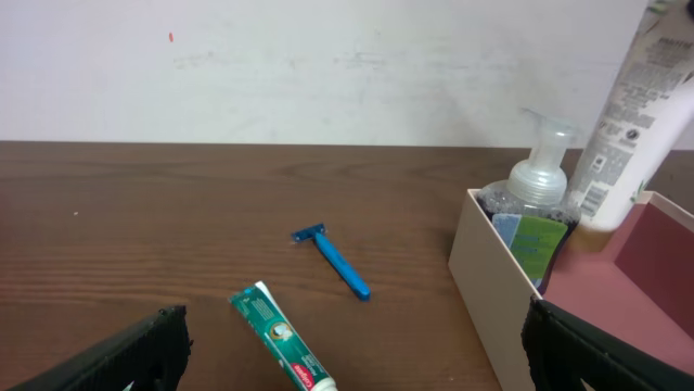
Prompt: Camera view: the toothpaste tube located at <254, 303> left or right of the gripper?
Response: left

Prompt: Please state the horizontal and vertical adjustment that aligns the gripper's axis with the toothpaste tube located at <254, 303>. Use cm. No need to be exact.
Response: left 8 / down 14

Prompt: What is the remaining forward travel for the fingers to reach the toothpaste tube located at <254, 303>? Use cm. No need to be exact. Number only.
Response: 16

